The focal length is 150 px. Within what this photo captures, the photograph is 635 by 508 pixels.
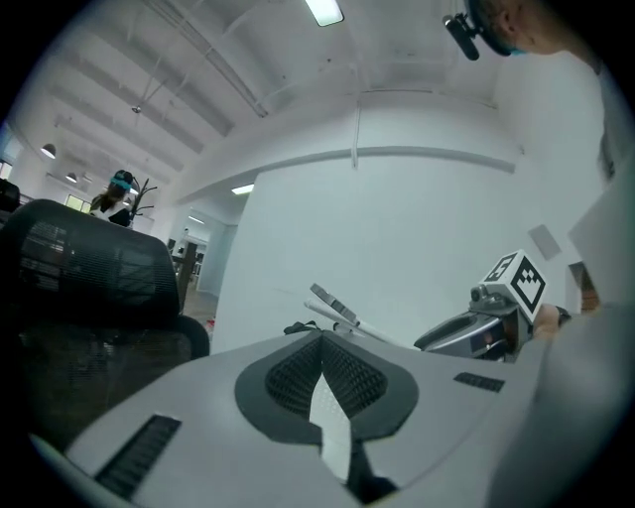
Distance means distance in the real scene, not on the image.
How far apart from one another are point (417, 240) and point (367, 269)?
13.32 inches

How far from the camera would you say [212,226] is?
166.89 inches

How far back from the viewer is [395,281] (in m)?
0.78

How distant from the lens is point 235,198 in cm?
355.0

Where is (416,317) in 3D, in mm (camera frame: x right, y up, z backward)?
(503, -335, -691)

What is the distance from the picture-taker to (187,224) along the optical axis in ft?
11.95

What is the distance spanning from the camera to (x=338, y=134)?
3.777 feet

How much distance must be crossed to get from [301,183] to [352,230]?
652 millimetres

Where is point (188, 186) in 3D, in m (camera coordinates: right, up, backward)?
(-2.994, 1.557, -2.539)

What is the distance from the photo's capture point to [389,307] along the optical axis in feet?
2.48

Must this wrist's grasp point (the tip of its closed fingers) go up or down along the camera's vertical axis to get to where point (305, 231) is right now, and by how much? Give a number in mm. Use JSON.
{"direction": "up", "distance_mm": 222}

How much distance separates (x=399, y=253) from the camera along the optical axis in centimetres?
80.6

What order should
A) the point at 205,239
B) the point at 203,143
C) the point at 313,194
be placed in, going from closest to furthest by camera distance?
the point at 313,194
the point at 203,143
the point at 205,239

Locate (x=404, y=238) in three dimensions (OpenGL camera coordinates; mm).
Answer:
(484, 98, -815)

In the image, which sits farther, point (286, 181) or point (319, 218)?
point (286, 181)

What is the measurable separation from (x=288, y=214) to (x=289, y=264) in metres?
0.41

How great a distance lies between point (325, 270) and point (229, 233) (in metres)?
4.62

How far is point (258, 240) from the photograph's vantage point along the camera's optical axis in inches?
47.59

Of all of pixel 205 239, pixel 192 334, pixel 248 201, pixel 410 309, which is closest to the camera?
pixel 192 334

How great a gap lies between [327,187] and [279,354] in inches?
46.35

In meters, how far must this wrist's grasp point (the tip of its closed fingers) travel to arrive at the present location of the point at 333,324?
0.79

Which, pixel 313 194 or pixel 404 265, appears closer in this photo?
pixel 404 265

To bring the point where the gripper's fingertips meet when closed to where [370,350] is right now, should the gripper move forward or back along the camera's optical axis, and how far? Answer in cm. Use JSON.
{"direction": "back", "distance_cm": 3.5}

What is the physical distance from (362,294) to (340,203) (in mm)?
621

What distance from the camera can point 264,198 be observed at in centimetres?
132.2

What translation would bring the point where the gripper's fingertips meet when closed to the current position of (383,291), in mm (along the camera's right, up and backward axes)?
(334, -146, -677)

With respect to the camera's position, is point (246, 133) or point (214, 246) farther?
point (214, 246)
